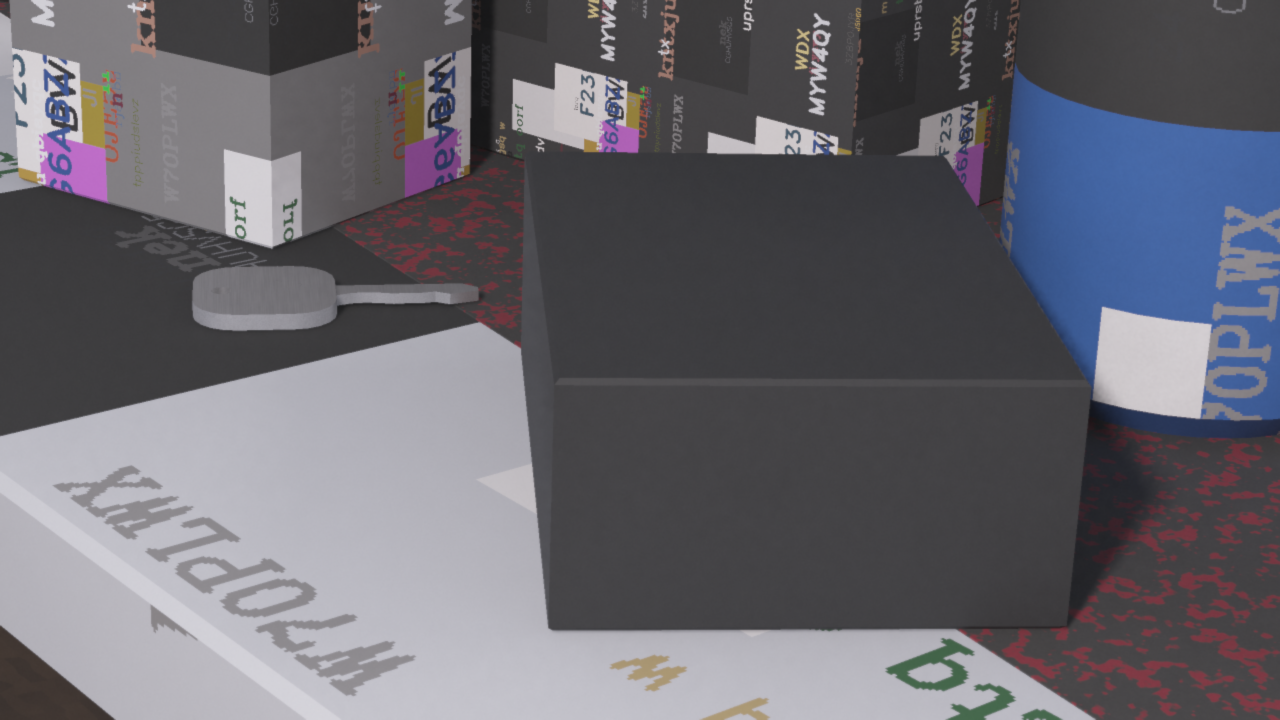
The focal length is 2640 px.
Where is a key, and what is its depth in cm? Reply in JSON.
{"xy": [298, 297], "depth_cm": 51.2}
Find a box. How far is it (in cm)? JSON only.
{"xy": [790, 398], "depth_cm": 38.0}
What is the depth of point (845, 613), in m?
0.393
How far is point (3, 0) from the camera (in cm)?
73.7
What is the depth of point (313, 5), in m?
0.540
